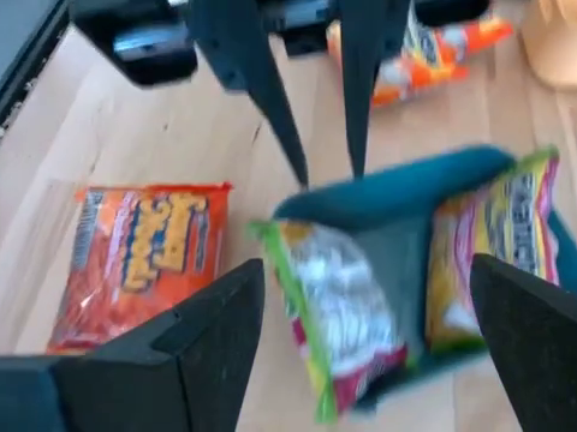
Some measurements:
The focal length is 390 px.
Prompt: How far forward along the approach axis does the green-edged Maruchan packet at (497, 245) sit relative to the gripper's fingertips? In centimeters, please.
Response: Approx. 13.8 cm.

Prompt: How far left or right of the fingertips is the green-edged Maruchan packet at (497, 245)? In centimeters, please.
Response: 10.2 cm to the right.

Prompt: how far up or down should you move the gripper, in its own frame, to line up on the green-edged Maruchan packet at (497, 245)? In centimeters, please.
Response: 5.3 cm down.

